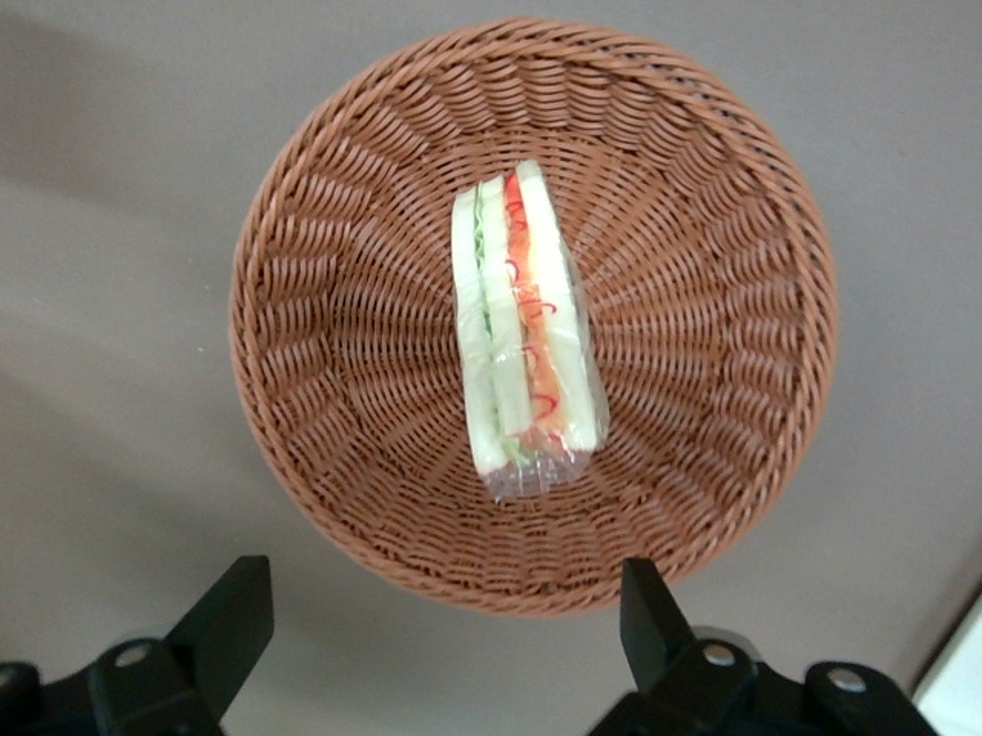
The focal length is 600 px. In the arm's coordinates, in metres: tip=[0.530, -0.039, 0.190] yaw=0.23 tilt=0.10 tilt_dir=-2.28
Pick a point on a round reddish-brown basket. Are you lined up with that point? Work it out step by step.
Round reddish-brown basket: pixel (691, 218)
Spot straight below the gripper: (474, 480)
Offset right in the picture ≈ 0.102 m
Offset up in the picture ≈ 0.098 m
Picture right, in the arm's axes = (cos(yaw), sin(yaw)) = (cos(0.23), sin(0.23)) = (0.974, 0.228)
Picture up, in the arm's axes = (-sin(yaw), cos(yaw)) = (-0.228, 0.974)
Move = offset right · picture right + offset up · picture up = 0.102 · (0.974, 0.228) + 0.098 · (-0.228, 0.974) = (0.077, 0.119) m
New position = tip + move = (0.530, -0.039) + (0.077, 0.119) = (0.607, 0.080) m
Length of the move = √(0.077² + 0.119²) = 0.142 m
Lined up (within 0.02 m)? 0.142 ≥ 0.02, so no
